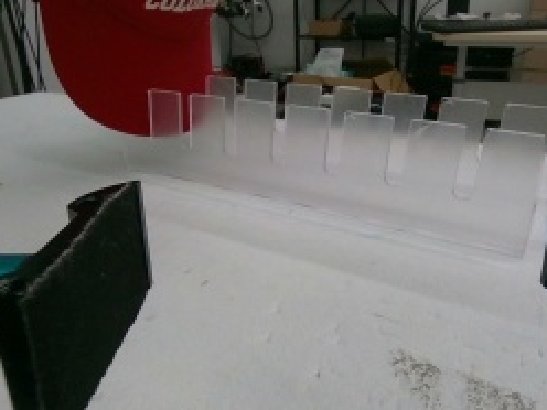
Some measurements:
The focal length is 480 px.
how far away is the point @ column 131, row 16 from the camera in this shot
304 mm
So how far is pixel column 455, row 285 from the point @ column 131, row 16?
250 mm
Based on this photo, what's the distance between pixel column 479, row 25 and pixel column 23, row 294?
1546 mm
How far do you reckon pixel column 362, row 364 is from pixel column 144, row 338?
90 mm
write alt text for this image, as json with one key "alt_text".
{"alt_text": "a clear plastic rack with upright slats on a white table, with a red item with white lettering behind it and a dark gripper finger in the foreground"}
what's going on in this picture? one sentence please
a dark gripper finger is over a white tabletop where a clear slotted plastic holder stands, with something red behind it and cluttered shelves in the background.
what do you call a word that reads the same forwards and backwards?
a palindrome
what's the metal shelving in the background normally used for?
it's normally used for storing things like boxes and equipment.
